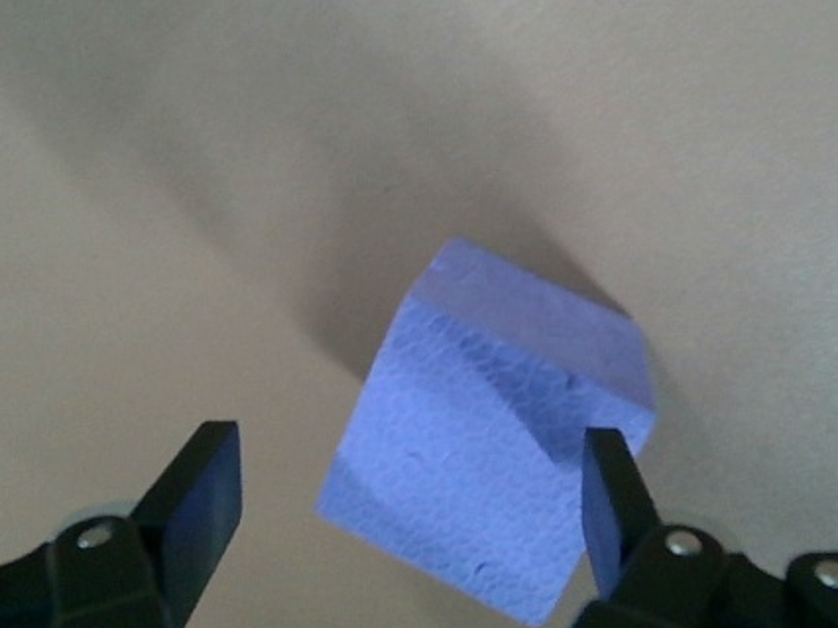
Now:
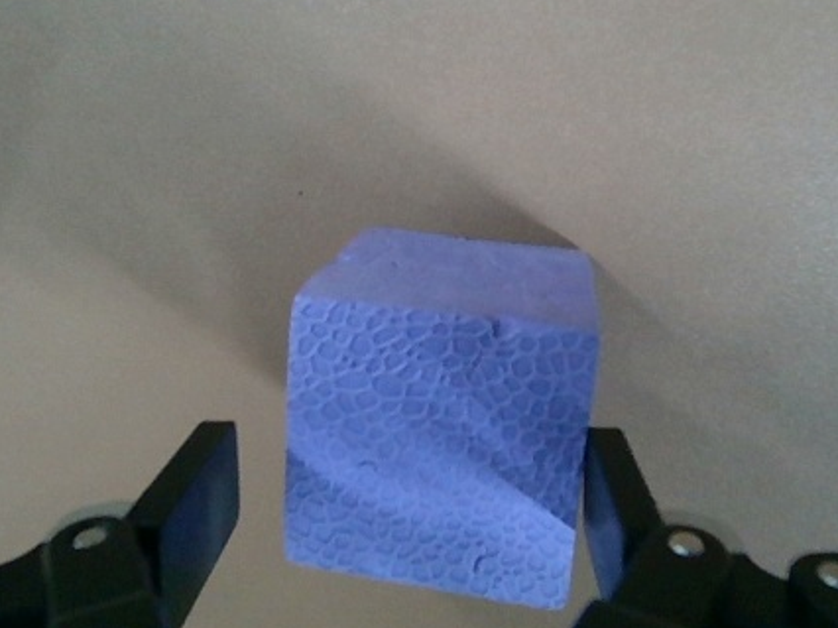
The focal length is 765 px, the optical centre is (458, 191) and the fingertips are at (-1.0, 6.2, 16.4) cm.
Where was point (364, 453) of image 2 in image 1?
[417, 447]
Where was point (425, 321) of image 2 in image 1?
[512, 356]
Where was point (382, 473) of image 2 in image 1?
[426, 468]
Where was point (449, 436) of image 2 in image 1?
[497, 457]
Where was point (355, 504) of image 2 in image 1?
[392, 485]
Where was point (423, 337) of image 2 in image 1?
[506, 369]
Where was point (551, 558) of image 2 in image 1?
[545, 584]
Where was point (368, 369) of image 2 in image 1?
[449, 380]
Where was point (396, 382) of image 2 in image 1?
[468, 399]
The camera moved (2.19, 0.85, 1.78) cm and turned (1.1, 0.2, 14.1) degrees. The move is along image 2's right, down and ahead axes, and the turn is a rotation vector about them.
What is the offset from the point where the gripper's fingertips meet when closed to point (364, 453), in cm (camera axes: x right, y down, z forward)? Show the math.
In image 1: (417, 447)
Lens distortion: small
With the camera's turn undone = (417, 447) rotated by (-1.1, -0.2, -14.1) degrees = (480, 466)
Disparity in x = 480 − 364 = 116 px
Pixels from centre = 480 − 458 = 22 px
Depth = (focal length × move right − pixels from centre × move ahead) / disparity = (765 × 2.19 − 22 × 1.78) / 116 = (1675.35 − 39.16) / 116 = 1636.19 / 116 = 14.1 cm
Right of the camera = (x − centre x) × depth / focal length = (364 − 458) × 14.1 / 765 = -1.7 cm
Down from the camera = (y − centre y) × depth / focal length = (453 − 191) × 14.1 / 765 = 4.8 cm
Offset = (right, down, depth) − fingertips = (-1.7, 4.8, 14.1) − (-1.0, 6.2, 16.4) = (-0.7, -1.4, -2.3) cm
Between the fingers? maybe
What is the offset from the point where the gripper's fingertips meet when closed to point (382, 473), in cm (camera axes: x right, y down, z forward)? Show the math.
In image 1: (426, 468)
Lens distortion: small
With the camera's turn undone = (426, 468) rotated by (-1.1, -0.2, -14.1) degrees = (494, 484)
Disparity in x = 494 − 382 = 112 px
Pixels from centre = 494 − 458 = 36 px
Depth = (focal length × move right − pixels from centre × move ahead) / disparity = (765 × 2.19 − 36 × 1.78) / 112 = (1675.35 − 64.08) / 112 = 1611.27 / 112 = 14.4 cm
Right of the camera = (x − centre x) × depth / focal length = (382 − 458) × 14.4 / 765 = -1.4 cm
Down from the camera = (y − centre y) × depth / focal length = (473 − 191) × 14.4 / 765 = 5.3 cm
Offset = (right, down, depth) − fingertips = (-1.4, 5.3, 14.4) − (-1.0, 6.2, 16.4) = (-0.4, -0.9, -2.0) cm
Between the fingers? maybe
